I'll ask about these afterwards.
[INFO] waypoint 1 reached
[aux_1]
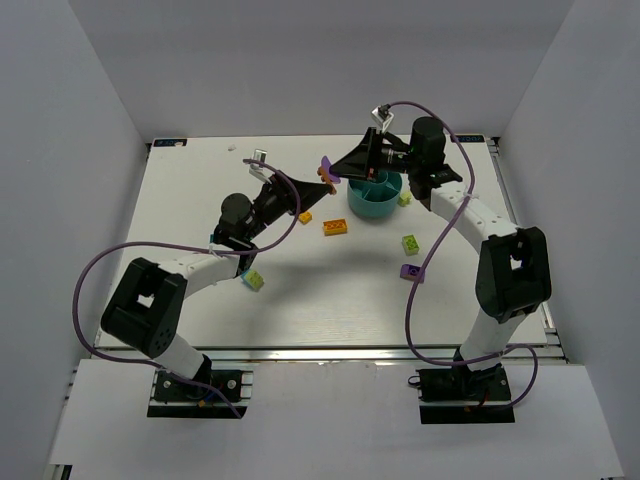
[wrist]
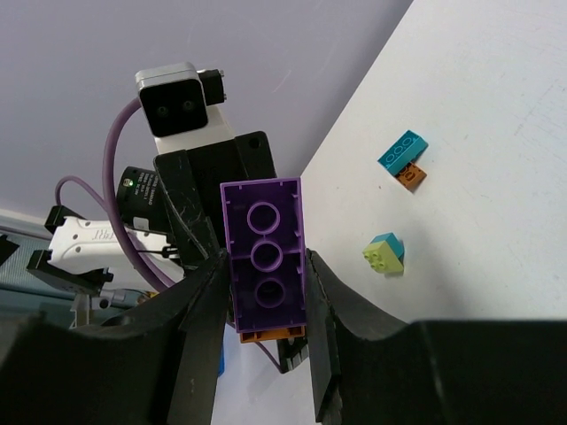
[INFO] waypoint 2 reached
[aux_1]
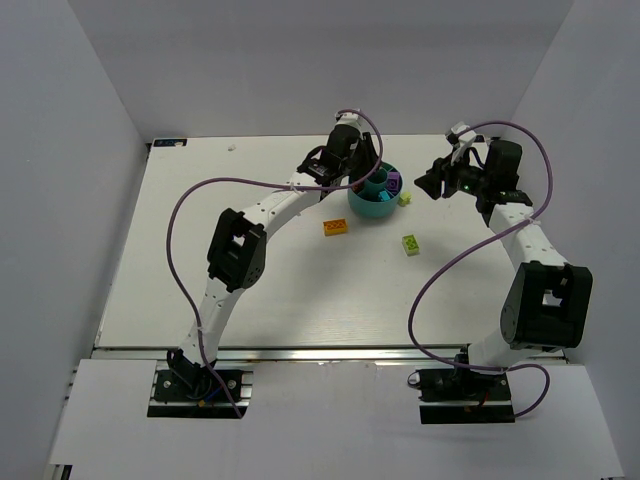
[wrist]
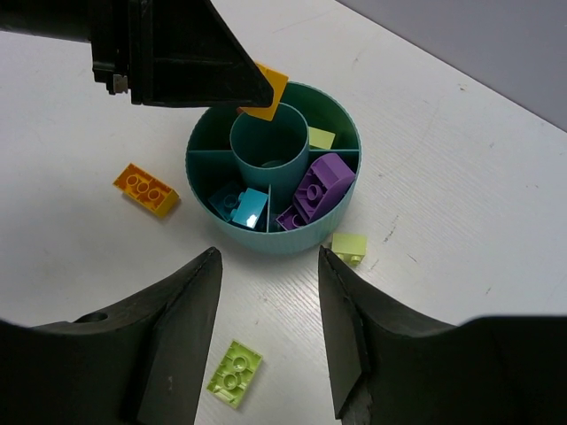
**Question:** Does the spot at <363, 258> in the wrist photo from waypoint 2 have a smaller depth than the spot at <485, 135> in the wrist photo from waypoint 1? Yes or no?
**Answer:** yes

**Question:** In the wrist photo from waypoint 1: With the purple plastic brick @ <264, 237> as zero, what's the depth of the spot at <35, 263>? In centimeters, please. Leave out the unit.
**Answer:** 28.2

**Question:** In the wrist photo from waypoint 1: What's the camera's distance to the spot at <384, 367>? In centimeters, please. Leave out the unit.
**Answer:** 4.7

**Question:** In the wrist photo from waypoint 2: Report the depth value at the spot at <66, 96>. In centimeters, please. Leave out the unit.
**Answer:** 45.2

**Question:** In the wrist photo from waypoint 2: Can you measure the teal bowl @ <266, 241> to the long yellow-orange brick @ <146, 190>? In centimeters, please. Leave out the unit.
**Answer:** 16.5

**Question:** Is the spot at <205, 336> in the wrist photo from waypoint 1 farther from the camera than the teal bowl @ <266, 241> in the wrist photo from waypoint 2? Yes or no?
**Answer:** no

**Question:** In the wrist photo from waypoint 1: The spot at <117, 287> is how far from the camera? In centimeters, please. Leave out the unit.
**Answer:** 52.3

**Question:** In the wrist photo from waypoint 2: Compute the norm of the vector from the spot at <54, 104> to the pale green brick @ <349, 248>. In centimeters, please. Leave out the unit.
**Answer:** 42.1

